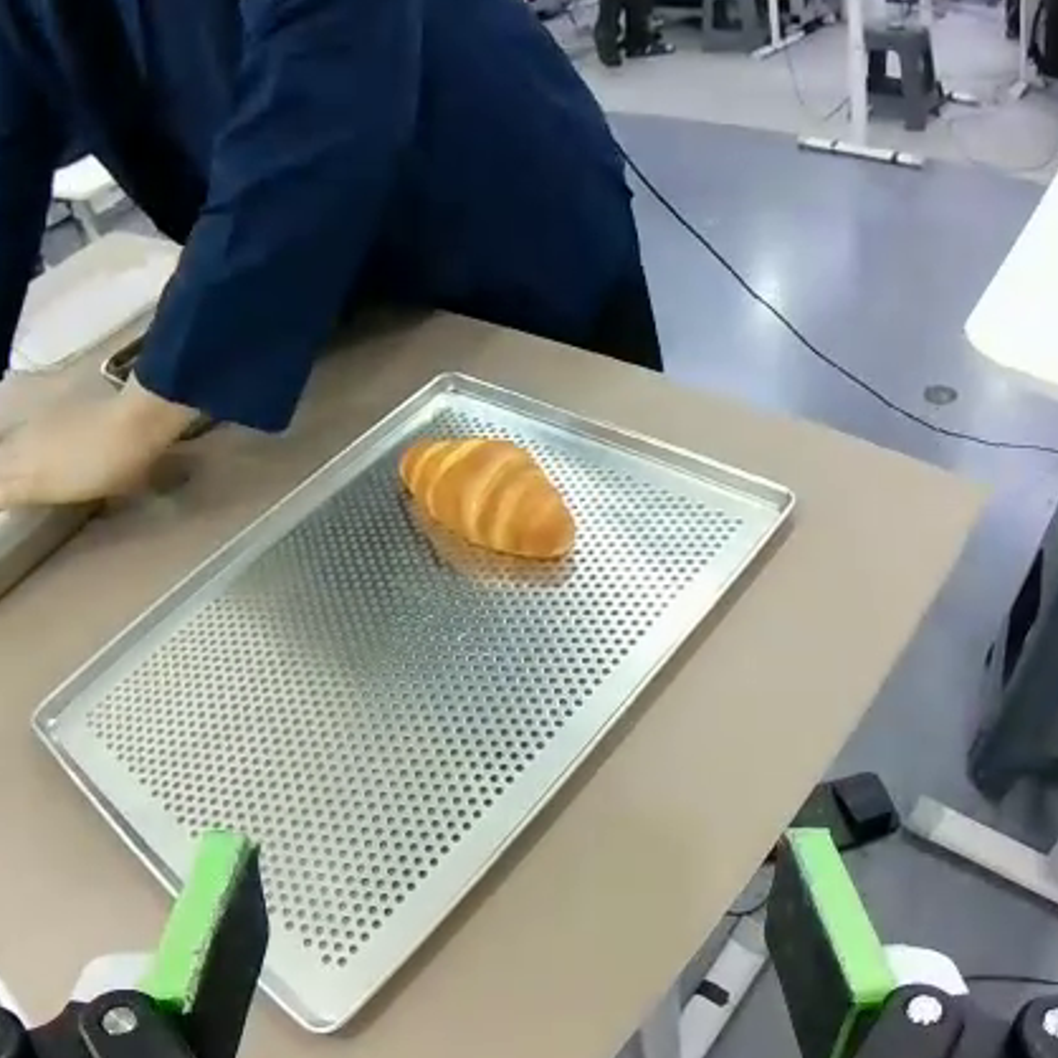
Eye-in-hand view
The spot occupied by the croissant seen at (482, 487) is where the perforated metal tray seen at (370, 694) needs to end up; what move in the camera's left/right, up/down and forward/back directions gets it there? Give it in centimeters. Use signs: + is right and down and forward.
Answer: [6.1, -12.0, 3.9]
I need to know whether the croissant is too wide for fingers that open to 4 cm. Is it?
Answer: Yes.
